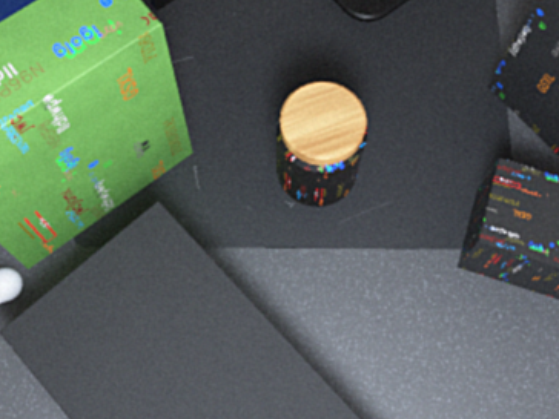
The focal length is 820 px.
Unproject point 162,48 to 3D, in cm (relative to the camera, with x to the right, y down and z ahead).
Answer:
(-7.4, -10.1, 51.6)

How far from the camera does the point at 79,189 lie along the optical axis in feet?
1.968

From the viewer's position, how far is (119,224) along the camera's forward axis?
0.666 metres

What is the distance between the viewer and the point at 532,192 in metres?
0.597

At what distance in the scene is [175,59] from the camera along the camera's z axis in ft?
2.343

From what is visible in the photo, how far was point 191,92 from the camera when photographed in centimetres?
70.4

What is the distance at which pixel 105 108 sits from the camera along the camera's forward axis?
530 millimetres

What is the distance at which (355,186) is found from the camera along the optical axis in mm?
678

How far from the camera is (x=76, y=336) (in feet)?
1.845

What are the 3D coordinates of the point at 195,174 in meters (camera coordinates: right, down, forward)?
(-0.069, -0.029, 0.680)

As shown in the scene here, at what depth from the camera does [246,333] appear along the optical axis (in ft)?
1.848
